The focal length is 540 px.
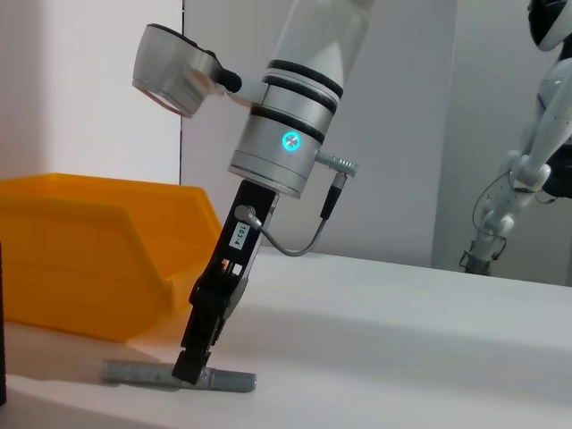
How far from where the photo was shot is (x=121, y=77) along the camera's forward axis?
2.317 feet

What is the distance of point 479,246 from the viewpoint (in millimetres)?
1939

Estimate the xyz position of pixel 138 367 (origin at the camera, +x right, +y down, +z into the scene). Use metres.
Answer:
(-0.103, 0.110, 0.400)

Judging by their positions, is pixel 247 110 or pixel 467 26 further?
pixel 467 26

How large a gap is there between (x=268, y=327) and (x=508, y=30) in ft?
6.527

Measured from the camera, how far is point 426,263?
2.633ft

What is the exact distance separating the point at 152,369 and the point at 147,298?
0.190 ft

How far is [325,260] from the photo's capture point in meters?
0.768

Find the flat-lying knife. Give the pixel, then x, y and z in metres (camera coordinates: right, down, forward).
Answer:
(229, 381), at (-0.036, 0.118, 0.390)

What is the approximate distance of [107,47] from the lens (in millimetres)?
673

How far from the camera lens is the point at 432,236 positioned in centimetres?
79.6

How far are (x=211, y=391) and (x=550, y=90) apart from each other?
1.781 meters

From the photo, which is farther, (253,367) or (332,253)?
(332,253)

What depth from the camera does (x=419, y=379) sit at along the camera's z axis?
42.3 centimetres

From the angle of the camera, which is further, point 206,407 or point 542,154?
point 542,154

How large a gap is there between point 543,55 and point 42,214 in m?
2.108

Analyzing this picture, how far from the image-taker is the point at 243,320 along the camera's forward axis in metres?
0.526

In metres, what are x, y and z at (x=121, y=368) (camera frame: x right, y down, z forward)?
(-0.115, 0.111, 0.399)
